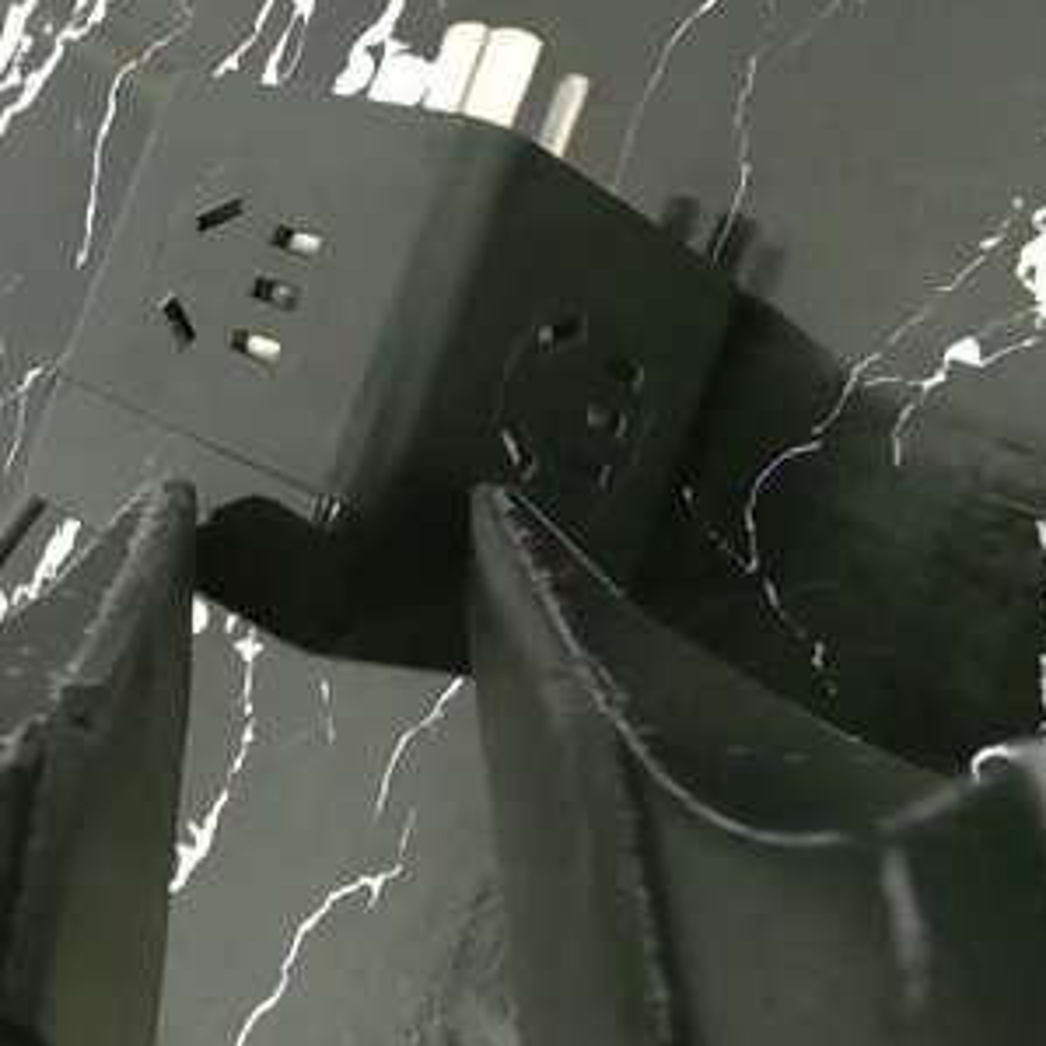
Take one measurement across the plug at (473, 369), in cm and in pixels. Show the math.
True span ≈ 7.5 cm
Endpoints: (114, 232), (679, 449)
Span in pixels = √((679 − 114)² + (449 − 232)²) = 605 px
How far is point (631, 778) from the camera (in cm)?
7.2
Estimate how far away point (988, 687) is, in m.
0.15
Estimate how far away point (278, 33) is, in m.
0.26
